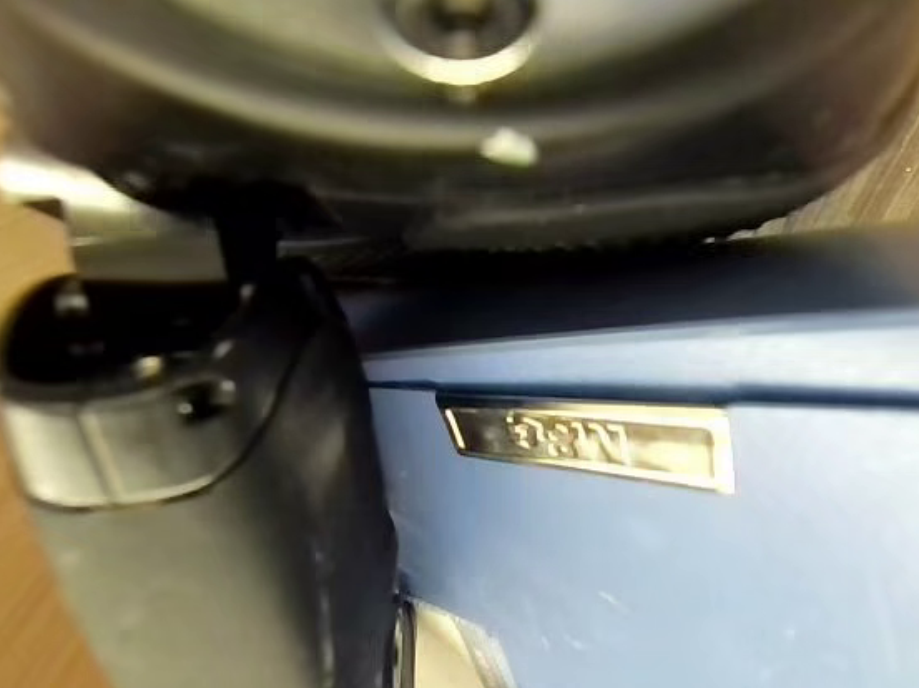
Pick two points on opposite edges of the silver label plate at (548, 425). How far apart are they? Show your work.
Real span ≈ 3.8 cm
Edges: (443, 410), (731, 452)
Span in the image = √((731 - 443)² + (452 - 410)²) = 291 px
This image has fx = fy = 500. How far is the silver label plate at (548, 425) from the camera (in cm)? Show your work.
Depth = focal length · real span / span in the image = 500 · 3.8 / 291 = 6.5 cm
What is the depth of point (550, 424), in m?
0.069
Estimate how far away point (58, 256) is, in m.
0.392
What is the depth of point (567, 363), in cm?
6.4
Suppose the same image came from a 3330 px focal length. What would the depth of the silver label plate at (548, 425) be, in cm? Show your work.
Depth = focal length · real span / span in the image = 3330 · 3.8 / 291 = 43.5 cm
